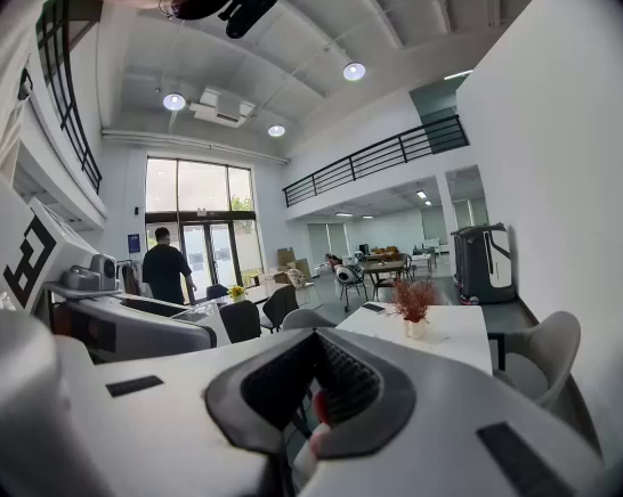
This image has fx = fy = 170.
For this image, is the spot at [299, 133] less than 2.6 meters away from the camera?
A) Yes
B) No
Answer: B
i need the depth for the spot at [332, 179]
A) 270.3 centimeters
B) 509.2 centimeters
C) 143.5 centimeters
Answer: B
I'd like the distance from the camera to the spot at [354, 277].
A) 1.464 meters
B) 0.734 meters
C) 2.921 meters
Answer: C
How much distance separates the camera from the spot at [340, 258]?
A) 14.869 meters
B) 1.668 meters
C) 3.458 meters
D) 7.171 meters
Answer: D
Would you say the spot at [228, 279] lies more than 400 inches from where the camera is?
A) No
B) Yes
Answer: A
